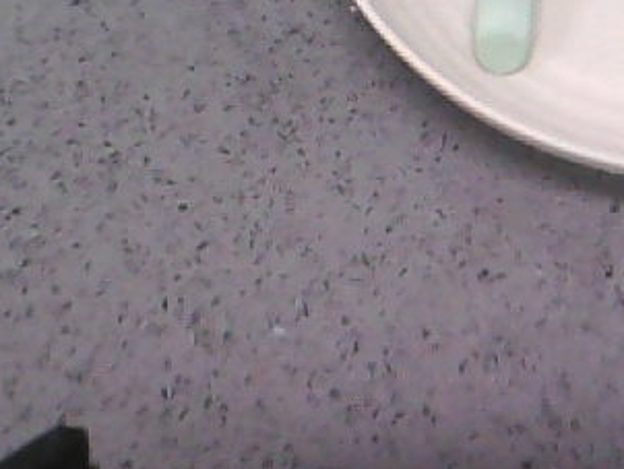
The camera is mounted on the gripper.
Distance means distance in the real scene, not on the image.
Operator: distance the spot at (x=58, y=313) and the spot at (x=430, y=79)
A rough figure will do.
Robot: About 0.12 m.
Operator: Work out how far the spot at (x=133, y=302) is from the camera's viewpoint. A rough figure will do.
Robot: About 0.28 m.
Operator: So how far is the spot at (x=399, y=184) from the spot at (x=162, y=271)? A rough figure will do.
Robot: About 0.07 m.
Operator: Find the real distance, not the image one, between the spot at (x=67, y=259) and the spot at (x=133, y=302). A rough figure will do.
Robot: About 0.02 m.
Operator: Estimate the camera's range to the spot at (x=58, y=313). A rough figure will do.
Robot: About 0.28 m.
Operator: In this picture, how far from the camera is the spot at (x=453, y=127)? A rough figure will do.
Robot: About 0.29 m.
Operator: The spot at (x=430, y=79) — depth? A rough figure will do.
Robot: About 0.26 m.
